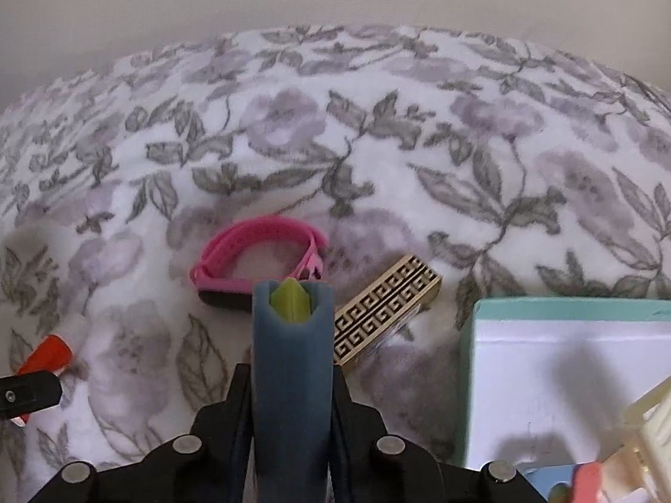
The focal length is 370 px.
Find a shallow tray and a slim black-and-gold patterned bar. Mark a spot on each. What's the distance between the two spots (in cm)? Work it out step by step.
Shallow tray: at (578, 312), depth: about 11.5 cm
Slim black-and-gold patterned bar: at (382, 317), depth: about 14.8 cm
Difference across the image: about 7.9 cm
Depth difference = 14.8 - 11.5 = 3.3 cm
Straight-line distance = sqrt(difference across the image^2 + depth difference^2) = sqrt(7.9^2 + 3.3^2) = 8.6 cm
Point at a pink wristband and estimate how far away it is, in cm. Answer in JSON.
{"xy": [256, 258], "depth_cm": 19.4}
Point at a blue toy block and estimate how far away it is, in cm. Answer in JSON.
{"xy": [291, 377], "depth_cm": 8.0}
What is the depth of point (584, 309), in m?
0.113
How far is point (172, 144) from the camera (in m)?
0.270
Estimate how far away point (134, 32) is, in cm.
41.3
